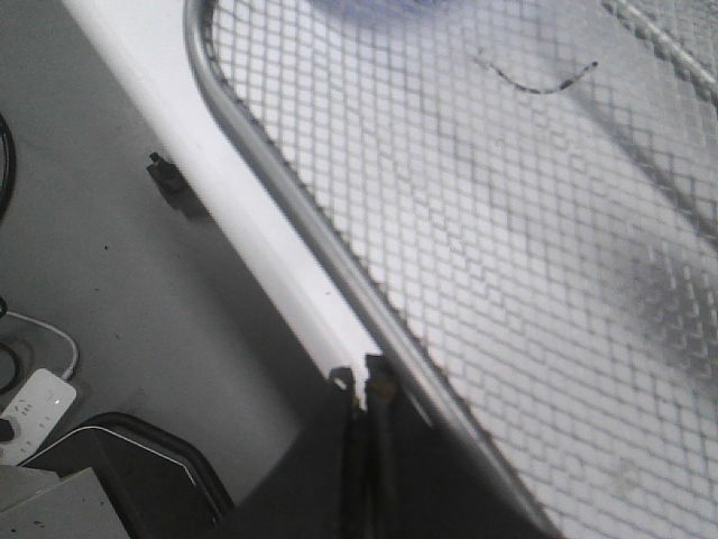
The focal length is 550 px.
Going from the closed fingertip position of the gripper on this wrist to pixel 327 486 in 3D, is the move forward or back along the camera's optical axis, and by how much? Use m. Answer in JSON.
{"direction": "back", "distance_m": 0.045}

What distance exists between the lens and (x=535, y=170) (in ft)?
0.661

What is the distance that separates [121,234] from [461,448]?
0.885 metres

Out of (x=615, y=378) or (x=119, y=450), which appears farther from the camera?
(x=119, y=450)

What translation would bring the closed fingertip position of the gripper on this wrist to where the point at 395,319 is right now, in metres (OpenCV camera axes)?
(0.006, -0.018, 0.010)

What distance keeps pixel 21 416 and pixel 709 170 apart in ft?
3.044

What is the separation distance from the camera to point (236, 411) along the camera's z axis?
86.6 centimetres

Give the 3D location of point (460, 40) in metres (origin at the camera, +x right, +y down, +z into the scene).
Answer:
(0.041, -0.084, 0.217)

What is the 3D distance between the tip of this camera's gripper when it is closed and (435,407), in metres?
0.015

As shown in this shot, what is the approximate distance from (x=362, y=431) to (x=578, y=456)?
0.310 ft

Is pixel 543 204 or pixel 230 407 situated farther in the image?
pixel 230 407

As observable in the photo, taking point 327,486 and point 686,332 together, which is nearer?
point 327,486

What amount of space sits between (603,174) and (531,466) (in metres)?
0.110

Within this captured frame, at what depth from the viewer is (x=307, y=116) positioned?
0.175 meters

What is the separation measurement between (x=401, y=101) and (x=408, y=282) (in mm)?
71

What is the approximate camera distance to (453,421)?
120mm

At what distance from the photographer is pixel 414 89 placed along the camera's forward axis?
0.201 meters

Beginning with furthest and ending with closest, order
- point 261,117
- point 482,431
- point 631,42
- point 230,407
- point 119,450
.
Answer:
point 230,407, point 119,450, point 631,42, point 261,117, point 482,431

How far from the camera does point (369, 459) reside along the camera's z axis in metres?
0.094

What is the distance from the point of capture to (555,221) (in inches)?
7.66

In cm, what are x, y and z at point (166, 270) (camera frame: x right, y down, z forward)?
(-30.6, 2.2, 89.9)

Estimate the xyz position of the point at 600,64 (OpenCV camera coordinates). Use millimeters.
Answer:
(95, -75, 217)

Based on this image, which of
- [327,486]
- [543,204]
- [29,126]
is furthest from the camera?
[29,126]

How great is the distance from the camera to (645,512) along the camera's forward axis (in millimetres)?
156

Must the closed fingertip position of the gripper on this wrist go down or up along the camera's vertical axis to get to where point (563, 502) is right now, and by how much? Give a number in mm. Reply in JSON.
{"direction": "down", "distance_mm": 34}

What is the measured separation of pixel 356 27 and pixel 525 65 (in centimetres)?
6.9

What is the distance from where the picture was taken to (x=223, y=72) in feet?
0.513
